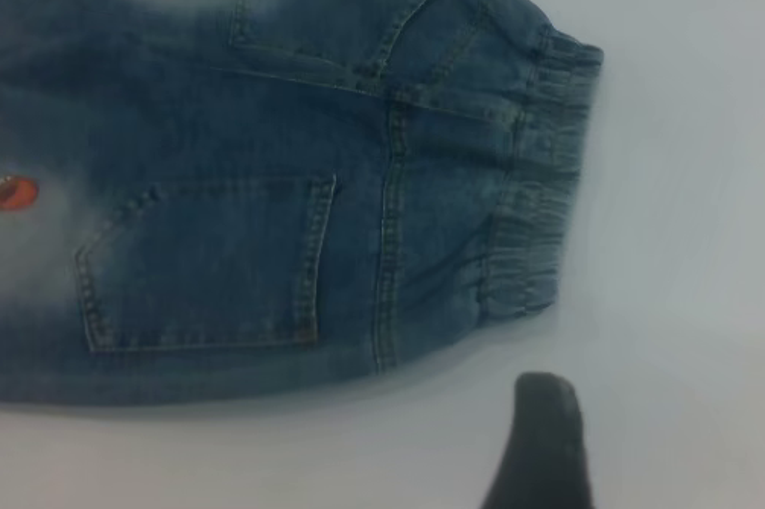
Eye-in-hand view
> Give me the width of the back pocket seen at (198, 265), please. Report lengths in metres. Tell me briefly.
0.124 metres or so.
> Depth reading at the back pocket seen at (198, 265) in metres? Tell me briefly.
Somewhere near 0.484 metres.
